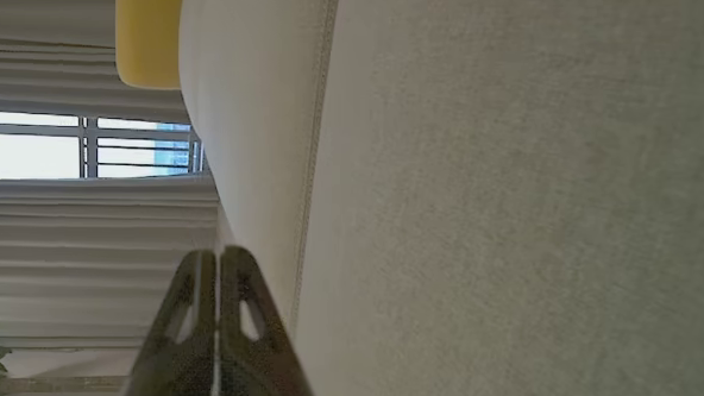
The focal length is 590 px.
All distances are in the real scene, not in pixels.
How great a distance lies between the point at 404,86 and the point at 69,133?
148.94 inches

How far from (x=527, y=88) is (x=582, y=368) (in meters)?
0.08

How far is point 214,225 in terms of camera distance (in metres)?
3.91

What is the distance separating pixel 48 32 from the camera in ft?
10.55

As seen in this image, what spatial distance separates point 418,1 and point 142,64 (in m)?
2.61

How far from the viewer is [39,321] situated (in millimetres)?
3756

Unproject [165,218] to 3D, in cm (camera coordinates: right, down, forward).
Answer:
(-124.8, 13.3, 381.9)

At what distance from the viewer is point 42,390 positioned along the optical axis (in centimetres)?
322.4

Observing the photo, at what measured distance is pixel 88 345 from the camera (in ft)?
12.84

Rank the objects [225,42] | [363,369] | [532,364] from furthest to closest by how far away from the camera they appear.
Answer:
[225,42], [363,369], [532,364]

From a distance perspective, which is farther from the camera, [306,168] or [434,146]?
[306,168]

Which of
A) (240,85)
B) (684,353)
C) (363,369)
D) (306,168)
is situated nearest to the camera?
(684,353)

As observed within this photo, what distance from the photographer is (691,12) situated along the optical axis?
0.486 ft

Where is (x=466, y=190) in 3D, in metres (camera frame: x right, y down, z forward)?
(0.039, -0.002, 0.220)

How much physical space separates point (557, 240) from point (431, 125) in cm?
8.2

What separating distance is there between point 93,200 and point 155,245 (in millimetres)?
526

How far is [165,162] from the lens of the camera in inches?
150.05

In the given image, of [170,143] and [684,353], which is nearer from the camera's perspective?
[684,353]

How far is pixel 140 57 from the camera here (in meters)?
2.60

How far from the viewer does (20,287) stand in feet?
11.96

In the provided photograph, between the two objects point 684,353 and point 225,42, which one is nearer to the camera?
point 684,353

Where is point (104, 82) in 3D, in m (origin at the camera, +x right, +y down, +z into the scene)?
(-1.515, -0.725, 3.418)

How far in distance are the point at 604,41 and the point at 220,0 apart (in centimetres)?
105.2
